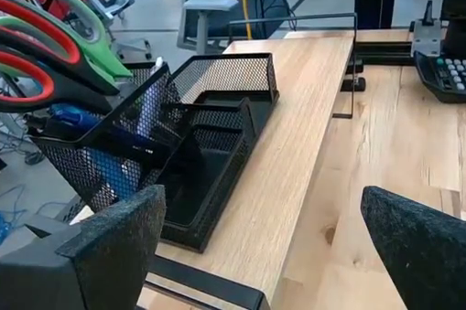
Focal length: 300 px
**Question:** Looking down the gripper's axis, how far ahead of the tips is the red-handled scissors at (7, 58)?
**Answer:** Approx. 0.074 m.

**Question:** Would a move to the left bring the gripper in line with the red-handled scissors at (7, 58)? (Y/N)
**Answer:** Y.

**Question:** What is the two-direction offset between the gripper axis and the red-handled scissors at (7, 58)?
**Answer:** 0.140 m left; 0.047 m up.

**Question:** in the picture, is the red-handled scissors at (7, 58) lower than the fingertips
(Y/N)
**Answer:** N.

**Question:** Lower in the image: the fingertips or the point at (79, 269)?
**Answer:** The point at (79, 269).

